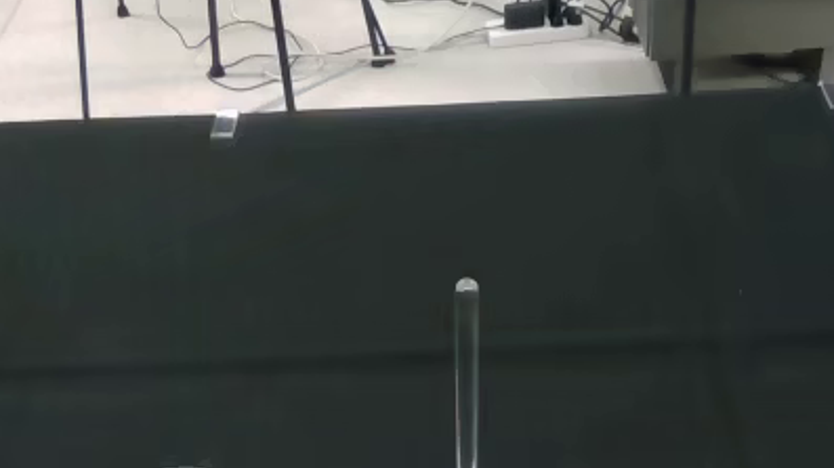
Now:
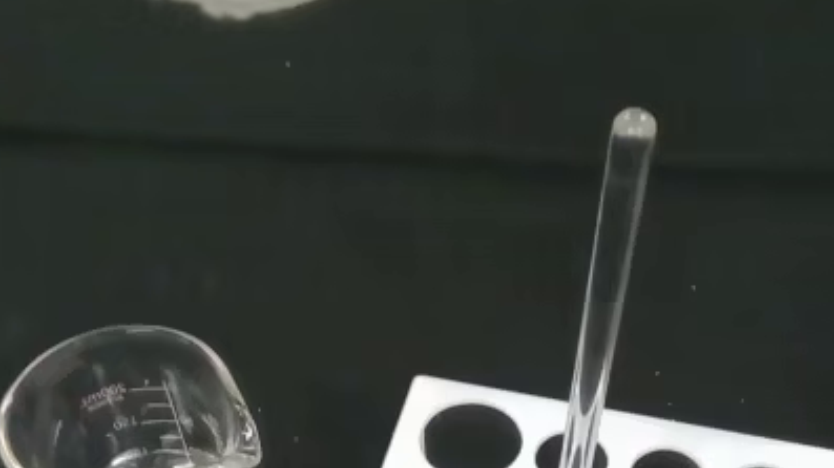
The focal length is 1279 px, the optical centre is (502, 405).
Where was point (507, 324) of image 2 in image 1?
[425, 464]
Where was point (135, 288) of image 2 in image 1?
[150, 467]
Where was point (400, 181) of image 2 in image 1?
[338, 375]
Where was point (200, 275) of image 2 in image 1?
[198, 454]
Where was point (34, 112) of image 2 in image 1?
[60, 354]
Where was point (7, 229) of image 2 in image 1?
[50, 437]
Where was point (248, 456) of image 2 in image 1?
out of view
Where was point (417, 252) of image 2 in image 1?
[355, 423]
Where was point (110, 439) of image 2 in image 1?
out of view
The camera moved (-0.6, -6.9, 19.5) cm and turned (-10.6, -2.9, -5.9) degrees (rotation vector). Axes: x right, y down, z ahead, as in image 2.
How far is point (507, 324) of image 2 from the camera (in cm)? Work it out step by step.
Match in image 1: (425, 464)
Lens distortion: small
Corrected for the turn = (425, 464) rotated by (10.6, 2.9, 5.9) degrees = (496, 222)
Disparity in y = 222 - 324 = -102 px
Pixels from centre = 222 - 405 = -183 px
Depth = (focal length * move down - pixels from centre * move ahead) / disparity = (1279 * (-6.9) - (-183) * 19.5) / (-102) = (-8825.1 - (-3568.5)) / (-102) = -5256.6 / (-102) = 51.5 cm
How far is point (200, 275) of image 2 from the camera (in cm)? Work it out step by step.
Match in image 1: (198, 454)
Lens distortion: small
Corrected for the turn = (198, 454) rotated by (10.6, 2.9, 5.9) degrees = (271, 189)
Disparity in y = 189 - 275 = -86 px
Pixels from centre = 189 - 405 = -216 px
Depth = (focal length * move down - pixels from centre * move ahead) / disparity = (1279 * (-6.9) - (-216) * 19.5) / (-86) = (-8825.1 - (-4212)) / (-86) = -4613.1 / (-86) = 53.6 cm
